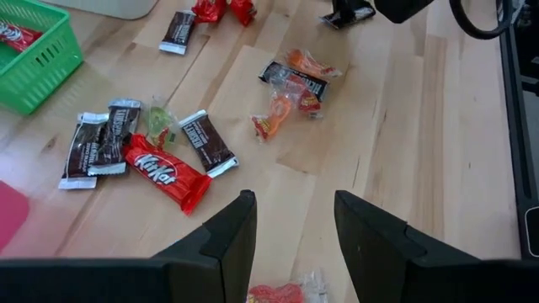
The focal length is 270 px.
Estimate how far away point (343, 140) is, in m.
0.282
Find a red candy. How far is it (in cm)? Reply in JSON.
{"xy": [178, 180], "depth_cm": 24.2}
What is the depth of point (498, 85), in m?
0.332
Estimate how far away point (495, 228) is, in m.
0.245
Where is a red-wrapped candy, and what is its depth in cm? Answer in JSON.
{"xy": [18, 36], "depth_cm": 30.2}
